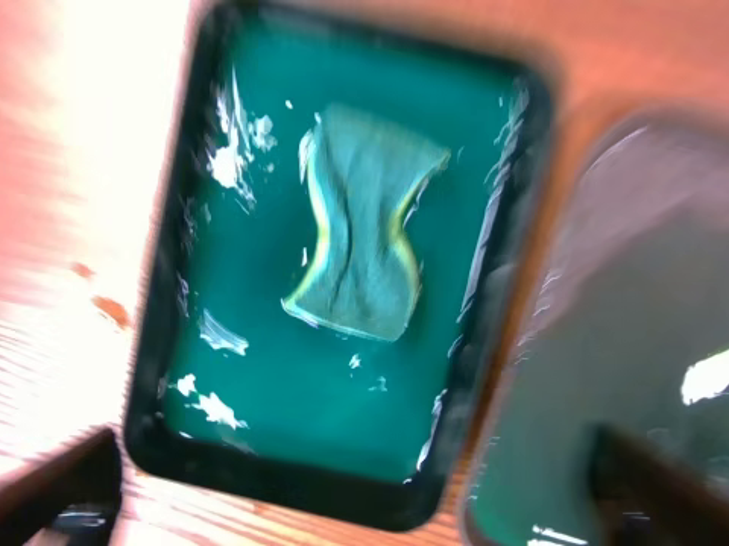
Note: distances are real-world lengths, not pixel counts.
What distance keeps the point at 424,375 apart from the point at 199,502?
0.172m

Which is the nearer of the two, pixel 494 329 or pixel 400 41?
pixel 400 41

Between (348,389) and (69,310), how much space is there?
0.180 metres

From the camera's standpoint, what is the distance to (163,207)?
288 millimetres

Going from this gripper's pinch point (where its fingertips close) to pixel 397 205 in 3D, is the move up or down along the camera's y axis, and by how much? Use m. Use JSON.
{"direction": "up", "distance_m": 0.069}

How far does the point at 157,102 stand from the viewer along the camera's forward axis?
0.282m

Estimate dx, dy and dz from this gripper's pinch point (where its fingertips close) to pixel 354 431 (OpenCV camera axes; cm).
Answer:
(-0.4, 6.5, 21.3)

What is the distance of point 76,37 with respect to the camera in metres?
0.277

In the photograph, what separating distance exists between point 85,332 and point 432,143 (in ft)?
0.790

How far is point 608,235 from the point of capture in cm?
29.0

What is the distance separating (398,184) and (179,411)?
0.194 metres

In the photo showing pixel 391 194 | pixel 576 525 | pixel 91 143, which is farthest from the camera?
pixel 576 525

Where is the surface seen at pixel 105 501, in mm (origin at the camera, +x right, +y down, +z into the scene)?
(-44, 39, 83)

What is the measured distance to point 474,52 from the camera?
0.274 metres

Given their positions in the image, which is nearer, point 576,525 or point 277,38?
point 277,38

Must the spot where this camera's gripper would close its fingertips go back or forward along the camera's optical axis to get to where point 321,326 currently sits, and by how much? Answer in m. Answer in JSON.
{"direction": "forward", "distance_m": 0.204}

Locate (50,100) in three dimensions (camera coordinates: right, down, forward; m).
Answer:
(-0.183, -0.101, 0.282)

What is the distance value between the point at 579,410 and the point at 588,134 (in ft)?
0.546

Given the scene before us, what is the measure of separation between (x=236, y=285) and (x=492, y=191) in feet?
0.526

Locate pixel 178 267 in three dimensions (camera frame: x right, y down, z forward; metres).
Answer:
(-0.111, -0.003, 0.292)

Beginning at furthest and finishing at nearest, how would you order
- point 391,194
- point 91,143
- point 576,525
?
1. point 576,525
2. point 91,143
3. point 391,194

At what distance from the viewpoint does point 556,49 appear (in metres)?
0.275

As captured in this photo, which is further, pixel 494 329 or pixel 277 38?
pixel 494 329

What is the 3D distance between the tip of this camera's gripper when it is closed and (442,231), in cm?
20.7

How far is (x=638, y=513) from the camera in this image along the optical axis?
2.89 inches

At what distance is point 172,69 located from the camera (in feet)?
0.915

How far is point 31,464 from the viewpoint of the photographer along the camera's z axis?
318 mm
